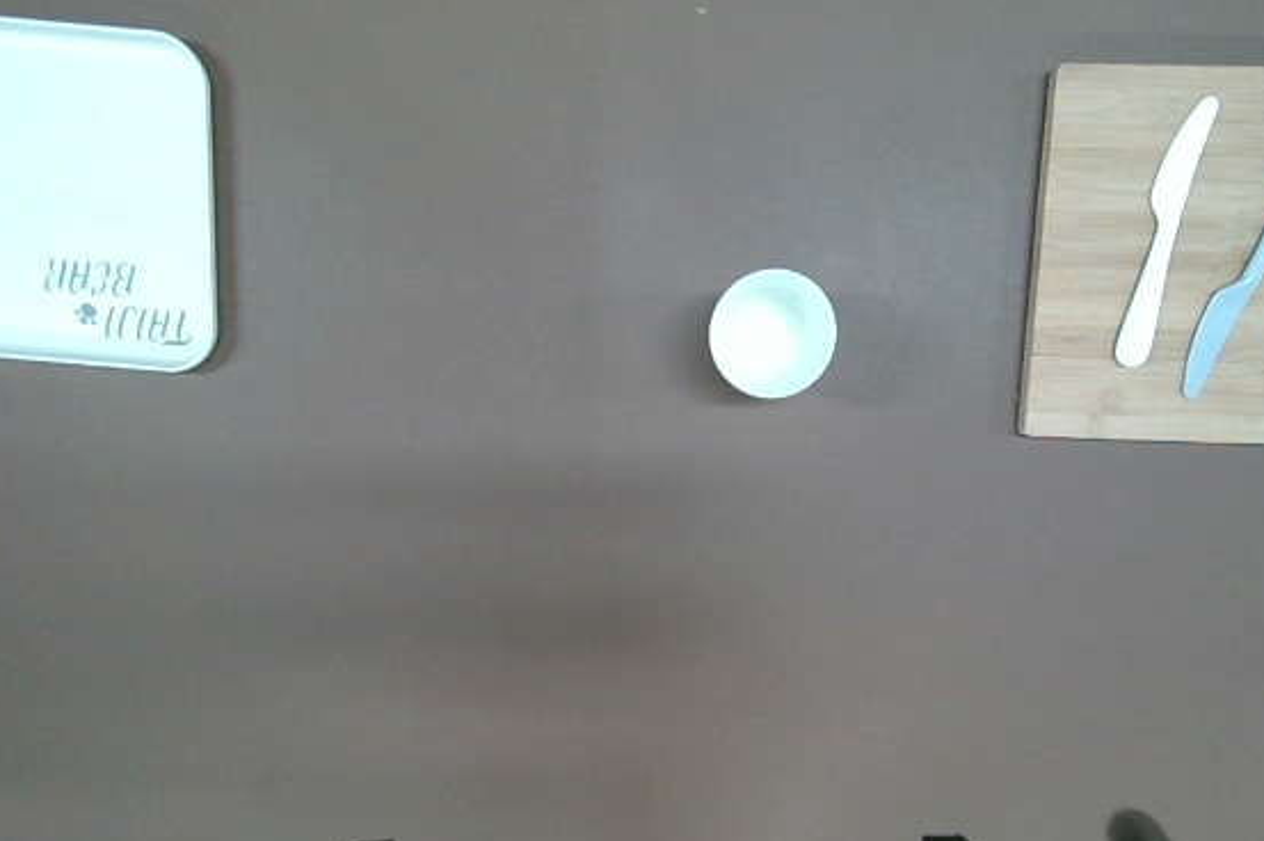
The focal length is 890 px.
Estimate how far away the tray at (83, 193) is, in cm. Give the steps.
Real size ~ 22.2 cm
Opposite edges: (100, 26), (100, 366)
Apparent size = 366 - 26 = 340 px
Depth = focal length * real size / apparent size = 890 * 22.2 / 340 = 58.1 cm
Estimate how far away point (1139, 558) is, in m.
0.630
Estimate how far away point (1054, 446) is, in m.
0.616
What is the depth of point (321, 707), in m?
0.672
